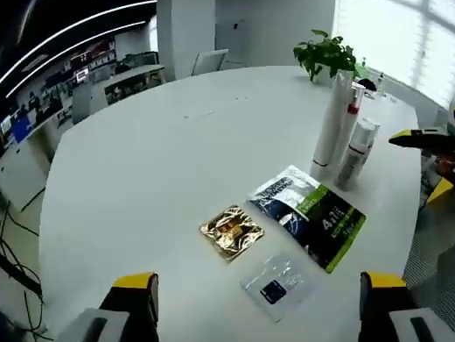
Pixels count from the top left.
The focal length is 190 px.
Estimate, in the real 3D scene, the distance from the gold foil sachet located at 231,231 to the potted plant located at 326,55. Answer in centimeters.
about 96.3 centimeters

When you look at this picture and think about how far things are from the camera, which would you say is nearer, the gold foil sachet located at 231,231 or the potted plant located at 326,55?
the gold foil sachet

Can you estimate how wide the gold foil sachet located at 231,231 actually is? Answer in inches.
about 2.5 inches

